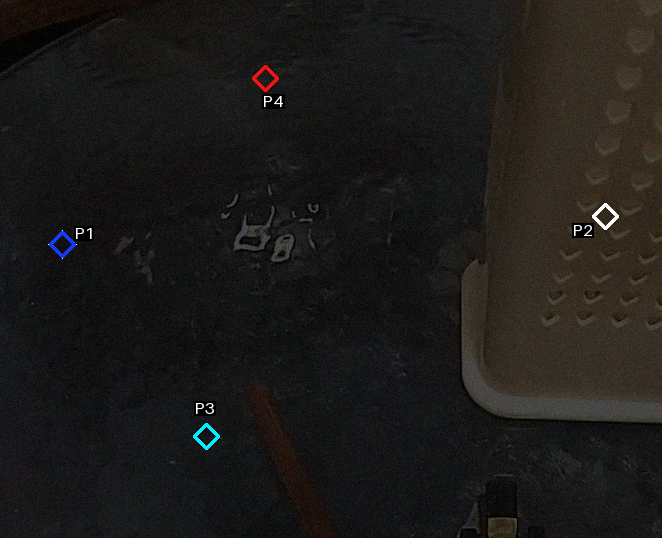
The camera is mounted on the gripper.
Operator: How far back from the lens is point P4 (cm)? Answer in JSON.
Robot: {"answer_cm": 32.7}
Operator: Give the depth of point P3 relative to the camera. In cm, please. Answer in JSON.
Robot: {"answer_cm": 16.7}
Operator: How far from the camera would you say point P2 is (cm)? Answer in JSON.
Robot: {"answer_cm": 11.2}
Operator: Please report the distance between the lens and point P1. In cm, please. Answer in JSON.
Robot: {"answer_cm": 23.6}
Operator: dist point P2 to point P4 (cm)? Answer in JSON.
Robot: {"answer_cm": 25.2}
